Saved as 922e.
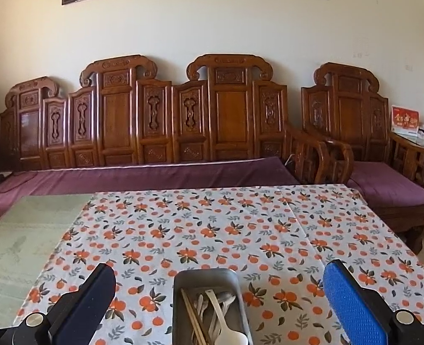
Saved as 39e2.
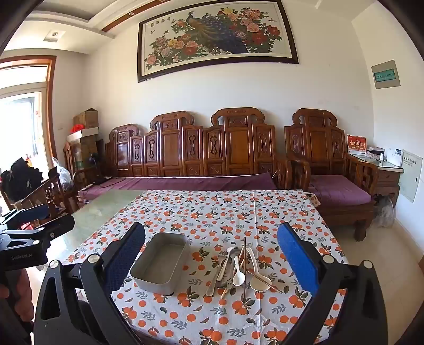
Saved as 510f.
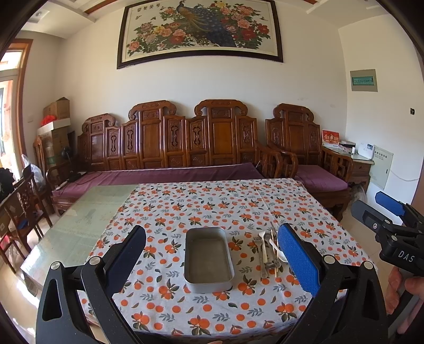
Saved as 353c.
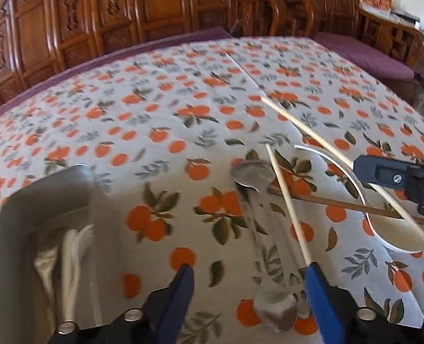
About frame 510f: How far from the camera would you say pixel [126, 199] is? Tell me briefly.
Looks like 77.6 cm.
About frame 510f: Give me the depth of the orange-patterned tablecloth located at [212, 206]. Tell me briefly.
Roughly 72.3 cm.
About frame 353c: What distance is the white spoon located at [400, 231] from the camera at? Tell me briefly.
That's 17.2 cm.
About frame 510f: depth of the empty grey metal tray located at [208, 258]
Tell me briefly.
The depth is 45.3 cm.
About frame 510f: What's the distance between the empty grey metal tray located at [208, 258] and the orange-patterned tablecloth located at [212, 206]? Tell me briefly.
Looks like 29.5 cm.
